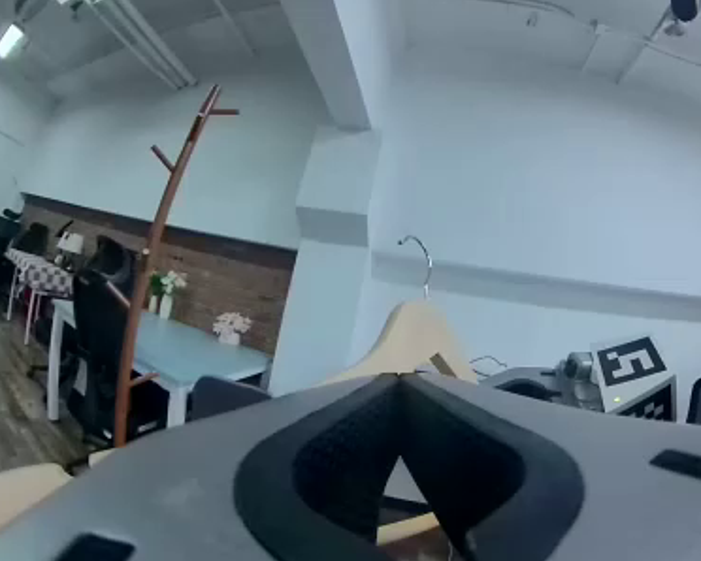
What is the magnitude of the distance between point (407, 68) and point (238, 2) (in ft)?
4.84

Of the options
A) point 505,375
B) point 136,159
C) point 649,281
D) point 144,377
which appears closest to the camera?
point 505,375

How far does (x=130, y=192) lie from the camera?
7.313ft

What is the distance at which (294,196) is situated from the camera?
5.856 ft

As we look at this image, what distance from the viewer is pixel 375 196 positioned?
146.8 centimetres

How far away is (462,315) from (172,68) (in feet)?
10.46

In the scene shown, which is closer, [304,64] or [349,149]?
[349,149]

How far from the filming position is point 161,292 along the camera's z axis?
1952 millimetres

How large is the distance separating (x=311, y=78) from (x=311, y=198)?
3.982 feet

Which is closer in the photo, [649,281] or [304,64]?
[649,281]

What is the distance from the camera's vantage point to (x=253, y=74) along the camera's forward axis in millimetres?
2056

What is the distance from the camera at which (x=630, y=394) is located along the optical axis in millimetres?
158

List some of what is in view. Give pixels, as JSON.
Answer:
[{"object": "hanger", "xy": [415, 339]}]

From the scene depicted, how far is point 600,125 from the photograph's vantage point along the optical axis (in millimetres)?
1294

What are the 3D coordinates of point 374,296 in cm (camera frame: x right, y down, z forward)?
(12.9, 9.1, 158.1)

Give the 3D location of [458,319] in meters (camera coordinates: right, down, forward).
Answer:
(0.572, 0.218, 1.458)

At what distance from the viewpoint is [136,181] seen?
222.6 cm

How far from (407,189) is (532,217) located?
2.446 feet
